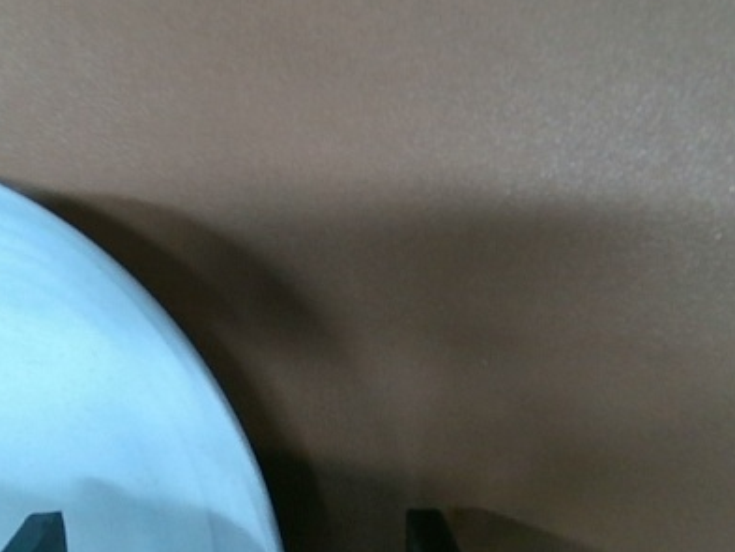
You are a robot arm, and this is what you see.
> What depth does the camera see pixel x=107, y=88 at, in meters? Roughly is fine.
0.17 meters
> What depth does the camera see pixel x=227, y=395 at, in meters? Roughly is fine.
0.17 meters
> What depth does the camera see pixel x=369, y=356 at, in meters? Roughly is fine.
0.16 meters
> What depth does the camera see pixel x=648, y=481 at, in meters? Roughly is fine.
0.15 meters
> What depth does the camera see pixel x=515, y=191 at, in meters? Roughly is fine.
0.15 meters
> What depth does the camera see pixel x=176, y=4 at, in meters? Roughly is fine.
0.17 meters
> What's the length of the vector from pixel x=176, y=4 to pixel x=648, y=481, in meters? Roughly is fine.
0.15 meters
